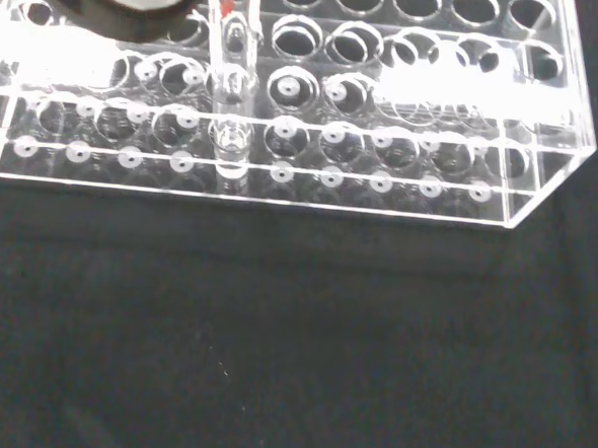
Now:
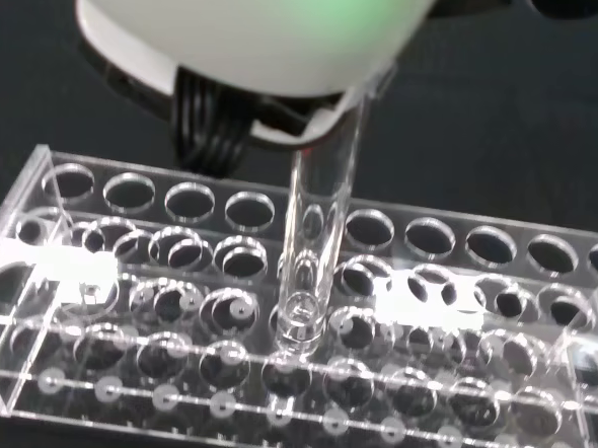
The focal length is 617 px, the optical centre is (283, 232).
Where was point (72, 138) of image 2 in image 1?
out of view
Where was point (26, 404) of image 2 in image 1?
[9, 167]
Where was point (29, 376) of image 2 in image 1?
[7, 141]
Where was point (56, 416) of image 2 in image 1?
[38, 176]
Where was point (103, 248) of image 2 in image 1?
[52, 21]
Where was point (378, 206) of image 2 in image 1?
out of view
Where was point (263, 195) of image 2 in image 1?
out of view
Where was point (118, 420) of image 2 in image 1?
[91, 177]
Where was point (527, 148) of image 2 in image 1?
out of view
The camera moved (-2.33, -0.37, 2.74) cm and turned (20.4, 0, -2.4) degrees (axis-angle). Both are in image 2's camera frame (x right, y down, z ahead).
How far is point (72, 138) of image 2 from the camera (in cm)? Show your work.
In image 1: out of view, so can't triangulate
Depth by eye ~ 37.5 cm
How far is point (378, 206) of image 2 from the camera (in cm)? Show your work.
In image 1: out of view, so can't triangulate
Depth by eye ~ 26.0 cm
